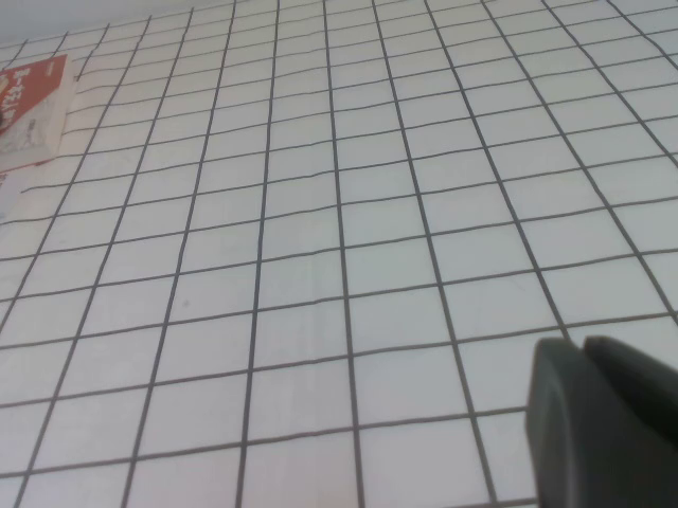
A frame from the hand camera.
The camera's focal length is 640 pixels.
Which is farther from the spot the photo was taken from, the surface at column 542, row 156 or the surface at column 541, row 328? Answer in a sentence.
For the surface at column 542, row 156 versus the surface at column 541, row 328, the deeper object is the surface at column 542, row 156.
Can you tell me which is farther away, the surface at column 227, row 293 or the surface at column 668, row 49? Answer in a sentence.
Checking the surface at column 227, row 293 against the surface at column 668, row 49, the farther from the camera turns out to be the surface at column 668, row 49.
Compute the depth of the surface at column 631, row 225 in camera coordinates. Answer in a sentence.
From the viewpoint of this photo, the surface at column 631, row 225 is 32.9 centimetres away.
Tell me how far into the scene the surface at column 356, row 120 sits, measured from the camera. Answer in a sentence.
The depth of the surface at column 356, row 120 is 46.1 centimetres.
